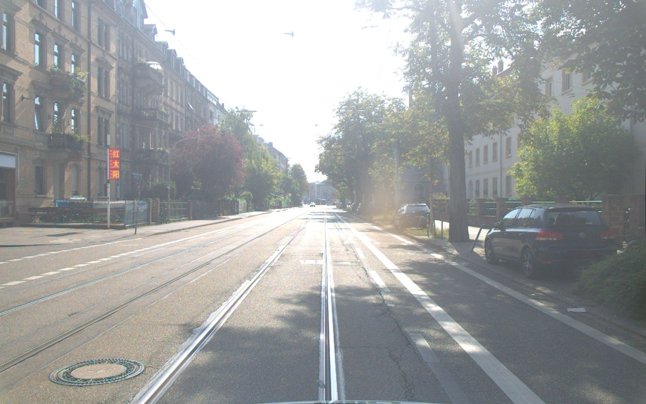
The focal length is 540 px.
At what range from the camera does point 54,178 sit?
35485 millimetres

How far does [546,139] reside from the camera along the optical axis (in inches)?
1070

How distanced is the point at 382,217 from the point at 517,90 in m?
27.4

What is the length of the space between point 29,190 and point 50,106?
5476 mm

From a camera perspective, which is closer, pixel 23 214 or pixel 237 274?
pixel 237 274

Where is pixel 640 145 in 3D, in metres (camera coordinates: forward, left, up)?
(25.77, -14.79, 2.38)

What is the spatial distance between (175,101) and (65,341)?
59685 mm

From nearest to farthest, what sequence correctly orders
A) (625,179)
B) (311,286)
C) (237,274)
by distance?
(311,286), (237,274), (625,179)

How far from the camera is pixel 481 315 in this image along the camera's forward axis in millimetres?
7975

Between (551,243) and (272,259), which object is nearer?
(551,243)

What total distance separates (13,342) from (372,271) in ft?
26.8

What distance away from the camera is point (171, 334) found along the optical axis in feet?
22.0

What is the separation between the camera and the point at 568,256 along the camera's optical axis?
35.1 ft

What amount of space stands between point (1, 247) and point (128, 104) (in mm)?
28153

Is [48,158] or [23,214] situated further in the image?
[48,158]

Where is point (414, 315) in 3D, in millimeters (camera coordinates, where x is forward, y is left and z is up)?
(7883, -1253, -1619)

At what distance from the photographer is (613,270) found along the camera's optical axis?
8560 mm

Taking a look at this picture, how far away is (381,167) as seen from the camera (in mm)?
45020

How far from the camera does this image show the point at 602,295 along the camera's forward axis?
326 inches

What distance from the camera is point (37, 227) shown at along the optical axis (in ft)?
103

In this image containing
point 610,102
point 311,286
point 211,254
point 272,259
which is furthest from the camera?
point 211,254

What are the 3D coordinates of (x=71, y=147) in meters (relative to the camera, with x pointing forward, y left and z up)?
(34.72, 16.41, 3.12)

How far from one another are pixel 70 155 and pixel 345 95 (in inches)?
1295
